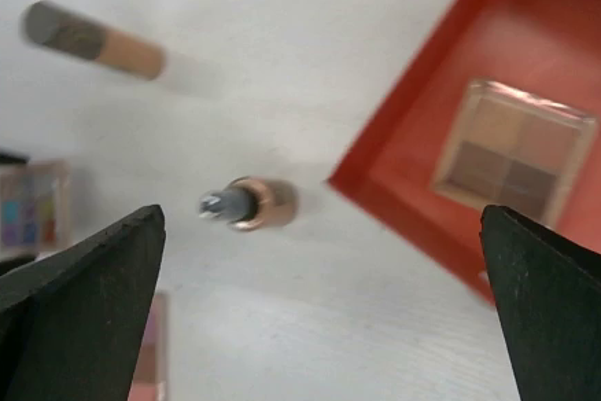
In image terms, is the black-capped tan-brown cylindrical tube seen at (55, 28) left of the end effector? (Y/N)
Y.
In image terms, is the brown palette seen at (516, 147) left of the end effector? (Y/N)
N.
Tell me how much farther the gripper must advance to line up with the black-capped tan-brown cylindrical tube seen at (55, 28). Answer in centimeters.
Around 20.1 cm.
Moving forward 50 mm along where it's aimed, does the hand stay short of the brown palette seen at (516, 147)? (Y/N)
Y.
